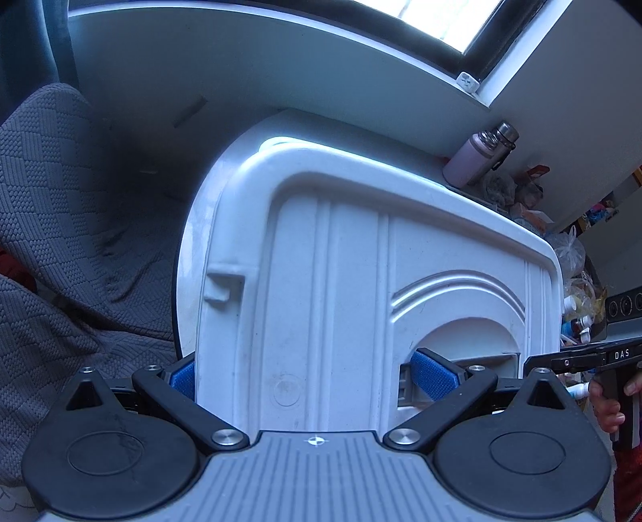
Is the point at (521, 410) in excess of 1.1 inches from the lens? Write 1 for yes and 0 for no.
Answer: 1
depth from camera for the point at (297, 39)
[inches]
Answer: about 21.4 inches
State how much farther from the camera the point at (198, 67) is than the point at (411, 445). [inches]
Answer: about 19.7 inches
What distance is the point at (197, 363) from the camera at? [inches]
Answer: about 3.9 inches
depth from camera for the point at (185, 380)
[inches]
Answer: about 4.0 inches
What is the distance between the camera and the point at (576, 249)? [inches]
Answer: about 33.3 inches
